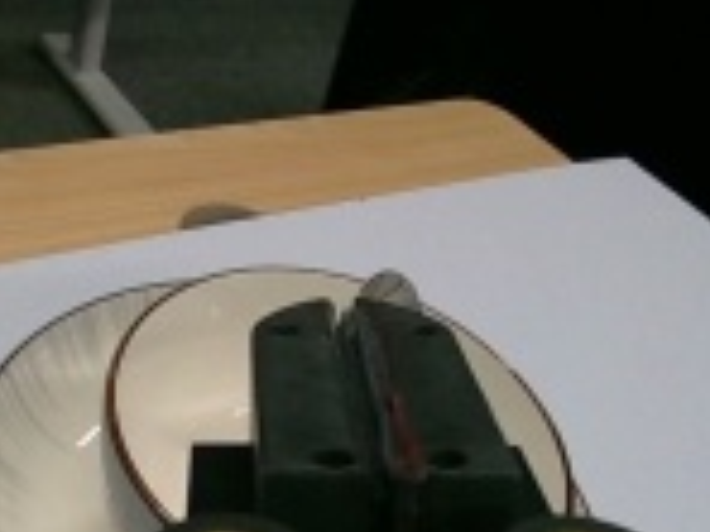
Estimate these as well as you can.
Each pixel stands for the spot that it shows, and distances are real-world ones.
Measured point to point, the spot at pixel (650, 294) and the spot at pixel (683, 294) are 20 mm apart.
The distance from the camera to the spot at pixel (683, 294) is 495 mm.
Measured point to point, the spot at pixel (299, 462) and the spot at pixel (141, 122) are 1804 mm apart.
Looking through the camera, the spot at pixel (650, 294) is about 486 mm away.
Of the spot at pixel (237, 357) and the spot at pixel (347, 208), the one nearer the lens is the spot at pixel (237, 357).
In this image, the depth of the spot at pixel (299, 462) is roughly 81 mm.
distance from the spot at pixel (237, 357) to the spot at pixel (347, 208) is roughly 197 mm
